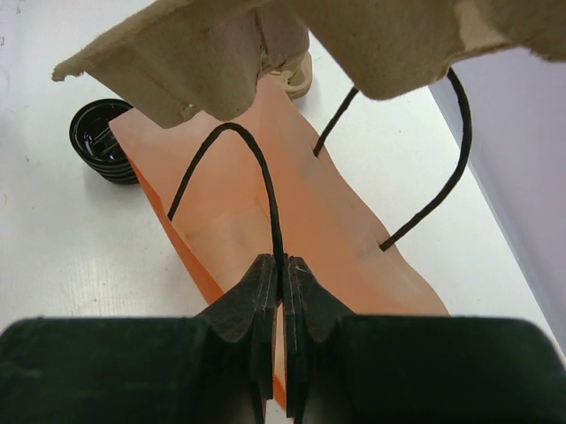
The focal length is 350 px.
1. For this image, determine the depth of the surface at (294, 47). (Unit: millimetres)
About 141 millimetres.
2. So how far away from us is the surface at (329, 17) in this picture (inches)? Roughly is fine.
About 3 inches.
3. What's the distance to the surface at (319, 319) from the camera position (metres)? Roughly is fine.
About 0.08 metres.
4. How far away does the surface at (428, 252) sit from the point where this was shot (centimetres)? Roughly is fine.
About 51 centimetres.
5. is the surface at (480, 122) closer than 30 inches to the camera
Yes.
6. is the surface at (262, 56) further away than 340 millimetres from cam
No.
